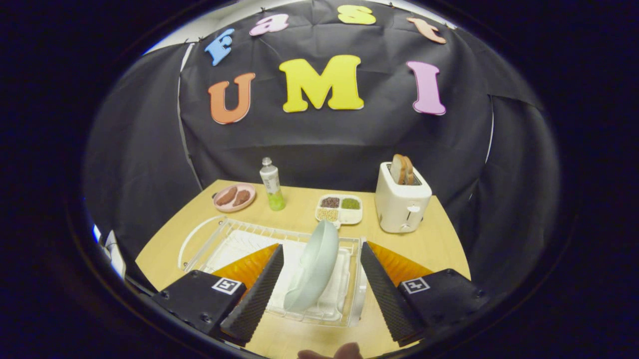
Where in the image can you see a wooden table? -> (439,239)
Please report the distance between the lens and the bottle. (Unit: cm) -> 52.9 cm
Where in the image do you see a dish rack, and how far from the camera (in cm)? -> (350,294), 26.4 cm
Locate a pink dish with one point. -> (234,196)
